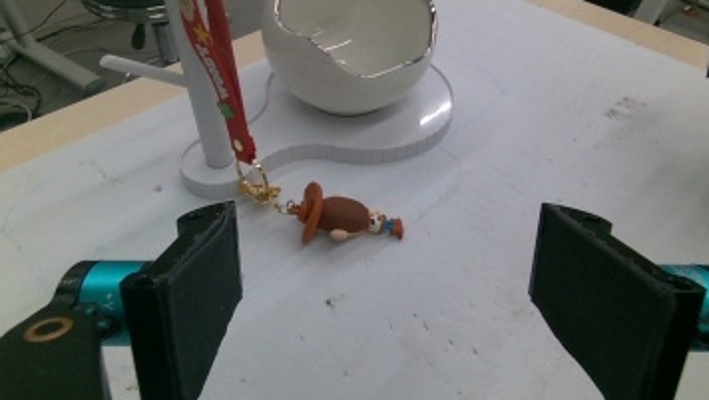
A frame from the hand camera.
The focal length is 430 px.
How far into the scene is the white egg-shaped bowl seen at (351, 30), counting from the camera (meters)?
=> 0.388 meters
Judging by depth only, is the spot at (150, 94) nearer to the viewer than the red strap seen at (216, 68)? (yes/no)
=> no
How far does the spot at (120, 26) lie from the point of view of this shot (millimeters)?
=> 1728 millimeters
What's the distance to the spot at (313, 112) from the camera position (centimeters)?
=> 36.2 centimeters
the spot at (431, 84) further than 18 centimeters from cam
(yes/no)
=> yes
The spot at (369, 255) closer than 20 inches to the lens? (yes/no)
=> yes
